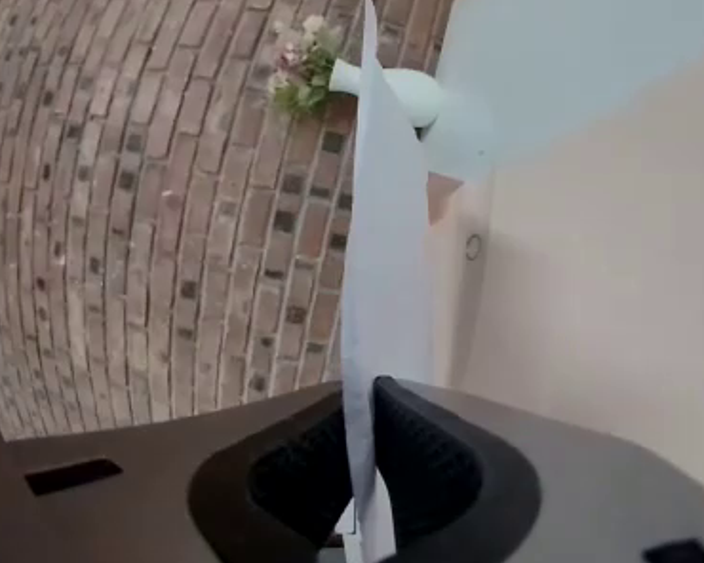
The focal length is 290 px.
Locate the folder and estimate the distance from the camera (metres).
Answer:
(634, 261), 0.127 metres

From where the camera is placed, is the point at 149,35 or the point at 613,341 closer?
the point at 613,341

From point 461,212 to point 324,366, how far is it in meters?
0.501

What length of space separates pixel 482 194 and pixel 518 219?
0.259ft

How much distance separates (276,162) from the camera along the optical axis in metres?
0.561

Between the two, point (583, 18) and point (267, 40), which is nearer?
point (583, 18)

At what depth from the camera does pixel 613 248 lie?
5.59 inches

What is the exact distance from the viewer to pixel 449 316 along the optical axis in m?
0.334

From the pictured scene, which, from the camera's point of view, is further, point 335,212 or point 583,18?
point 335,212

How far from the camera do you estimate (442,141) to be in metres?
0.439

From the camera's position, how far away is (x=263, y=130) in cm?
54.0

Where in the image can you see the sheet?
(383, 185)

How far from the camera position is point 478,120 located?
328 millimetres

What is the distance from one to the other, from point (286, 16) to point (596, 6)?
0.611 m

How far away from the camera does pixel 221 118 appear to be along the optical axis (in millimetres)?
523

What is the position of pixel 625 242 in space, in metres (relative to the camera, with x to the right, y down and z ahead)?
(0.168, -0.019, 0.134)

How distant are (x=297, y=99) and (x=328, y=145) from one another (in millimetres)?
114

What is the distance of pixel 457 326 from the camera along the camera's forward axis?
315mm

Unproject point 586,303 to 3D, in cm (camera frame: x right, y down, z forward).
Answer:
(15.6, 1.9, 15.9)
